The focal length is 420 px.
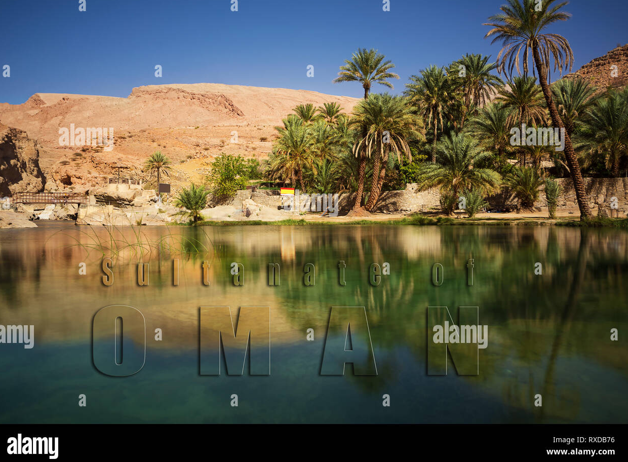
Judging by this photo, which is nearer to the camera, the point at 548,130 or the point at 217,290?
the point at 217,290

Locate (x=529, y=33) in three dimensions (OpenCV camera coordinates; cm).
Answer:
(1152, -1055, 2217)

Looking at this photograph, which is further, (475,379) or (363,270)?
(363,270)

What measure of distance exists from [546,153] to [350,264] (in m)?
27.5

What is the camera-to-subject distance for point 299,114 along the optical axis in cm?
4770

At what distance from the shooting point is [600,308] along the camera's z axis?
621cm

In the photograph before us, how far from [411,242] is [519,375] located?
12.3 m

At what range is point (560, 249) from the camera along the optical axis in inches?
514

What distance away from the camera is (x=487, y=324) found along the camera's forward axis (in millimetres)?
5368

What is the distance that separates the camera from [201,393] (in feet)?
11.5

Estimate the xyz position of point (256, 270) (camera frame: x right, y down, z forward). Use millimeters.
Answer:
(-1369, 926, 9797)

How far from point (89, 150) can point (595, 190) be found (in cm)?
7778

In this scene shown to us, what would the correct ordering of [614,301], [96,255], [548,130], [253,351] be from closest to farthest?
[253,351]
[614,301]
[96,255]
[548,130]

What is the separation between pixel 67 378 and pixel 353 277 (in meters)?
5.86

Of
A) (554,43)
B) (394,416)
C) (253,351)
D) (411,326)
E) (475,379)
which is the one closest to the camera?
(394,416)

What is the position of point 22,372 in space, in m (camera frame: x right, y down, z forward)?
(-2.84, 1.37, 4.03)

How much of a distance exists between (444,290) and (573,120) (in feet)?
99.6

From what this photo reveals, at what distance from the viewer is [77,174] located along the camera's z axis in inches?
2384

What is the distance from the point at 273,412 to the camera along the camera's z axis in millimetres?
3230

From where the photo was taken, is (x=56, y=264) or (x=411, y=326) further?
(x=56, y=264)

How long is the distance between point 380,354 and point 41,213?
4049 centimetres

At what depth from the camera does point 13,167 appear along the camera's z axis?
140 feet

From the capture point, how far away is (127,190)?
34076mm
